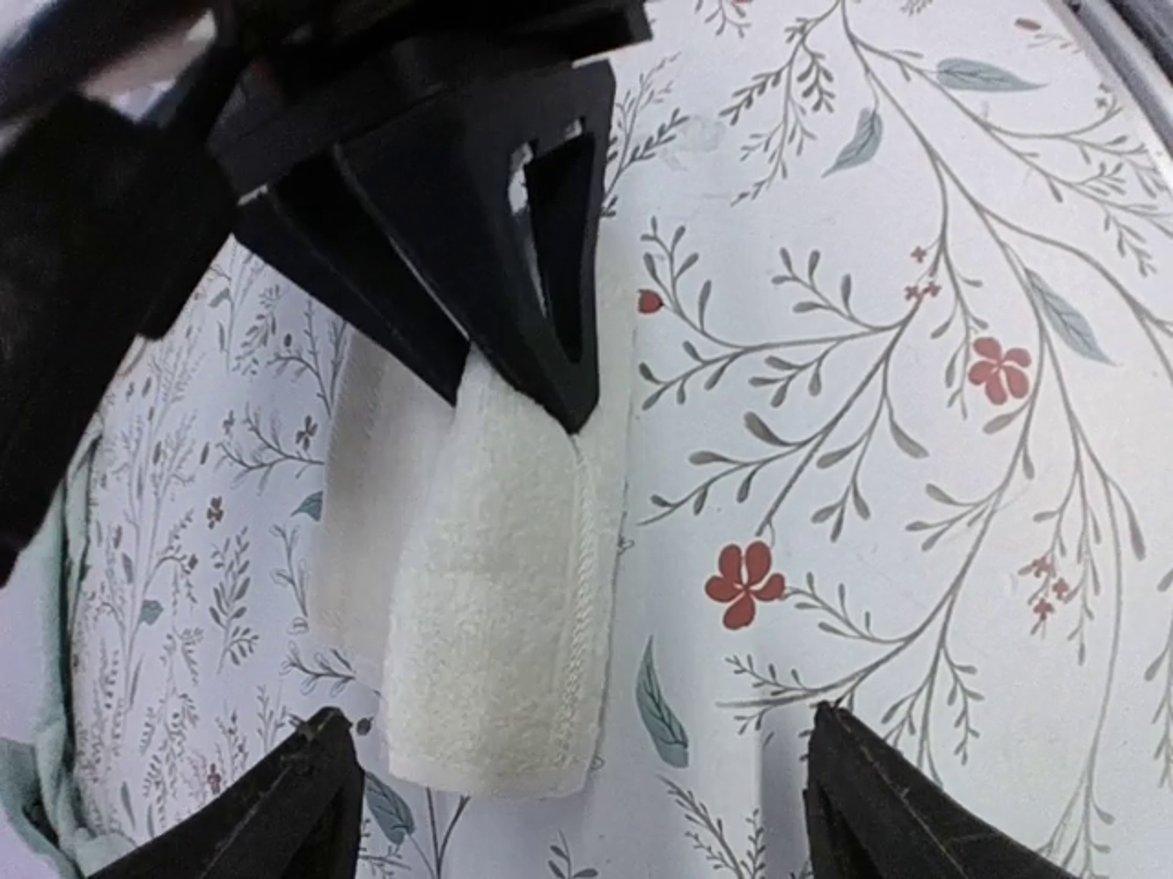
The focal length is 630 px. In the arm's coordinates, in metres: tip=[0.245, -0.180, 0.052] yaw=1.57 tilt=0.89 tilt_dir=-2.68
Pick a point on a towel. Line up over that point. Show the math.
Towel: pixel (470, 531)
Spot straight below the gripper: (687, 710)
Error right in the picture ≈ -0.024 m
Error up in the picture ≈ 0.038 m
Picture right, in the arm's axes = (cos(yaw), sin(yaw)) = (cos(1.57), sin(1.57)) = (0.001, 1.000)
Picture up, in the arm's axes = (-sin(yaw), cos(yaw)) = (-1.000, 0.001)
Move = error right · picture right + error up · picture up = -0.024 · (0.001, 1.000) + 0.038 · (-1.000, 0.001) = (-0.038, -0.024) m
New position = tip + move = (0.245, -0.180) + (-0.038, -0.024) = (0.207, -0.204) m
Length of the move = √((-0.038)² + (-0.024)²) = 0.045 m
Lined up before moving (within 0.02 m)? 0.045 ≥ 0.02, so no
